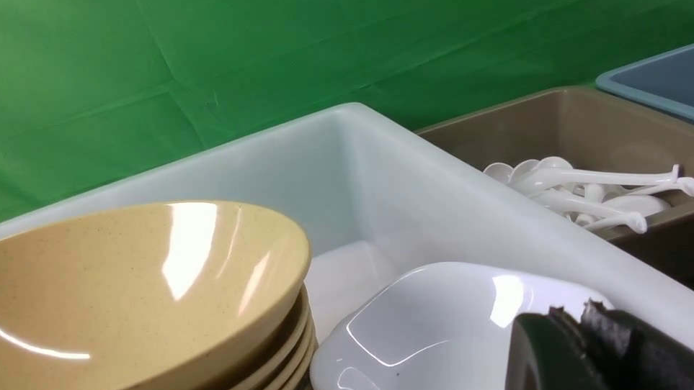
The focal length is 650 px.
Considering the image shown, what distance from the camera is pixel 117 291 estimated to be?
0.40 m

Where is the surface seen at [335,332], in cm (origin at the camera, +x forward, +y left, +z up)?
(33.1, 0.6, -7.0)

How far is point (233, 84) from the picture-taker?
652 millimetres

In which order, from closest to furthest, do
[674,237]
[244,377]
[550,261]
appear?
[244,377]
[550,261]
[674,237]

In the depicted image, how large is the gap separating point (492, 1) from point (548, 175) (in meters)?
0.20

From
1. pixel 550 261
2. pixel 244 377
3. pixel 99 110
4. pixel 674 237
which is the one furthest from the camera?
pixel 99 110

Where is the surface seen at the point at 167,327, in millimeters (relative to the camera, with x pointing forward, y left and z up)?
(374, 104, -77)

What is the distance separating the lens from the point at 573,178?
60.2cm

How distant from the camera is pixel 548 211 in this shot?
1.255ft

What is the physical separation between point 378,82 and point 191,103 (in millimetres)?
198

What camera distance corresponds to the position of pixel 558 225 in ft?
1.20

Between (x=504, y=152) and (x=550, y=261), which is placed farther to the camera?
(x=504, y=152)

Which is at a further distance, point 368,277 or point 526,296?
point 368,277

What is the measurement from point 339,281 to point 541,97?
300 millimetres

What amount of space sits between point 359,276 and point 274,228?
11.13 inches

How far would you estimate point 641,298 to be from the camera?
0.30 metres

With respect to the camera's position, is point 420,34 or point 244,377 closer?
point 244,377

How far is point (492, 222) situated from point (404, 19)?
13.22 inches

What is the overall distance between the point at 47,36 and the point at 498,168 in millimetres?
459

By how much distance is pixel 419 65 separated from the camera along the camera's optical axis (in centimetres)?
70.1

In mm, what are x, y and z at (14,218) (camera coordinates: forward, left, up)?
(619, 320, -23)

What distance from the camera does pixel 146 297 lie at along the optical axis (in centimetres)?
39.1

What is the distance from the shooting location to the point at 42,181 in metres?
0.64
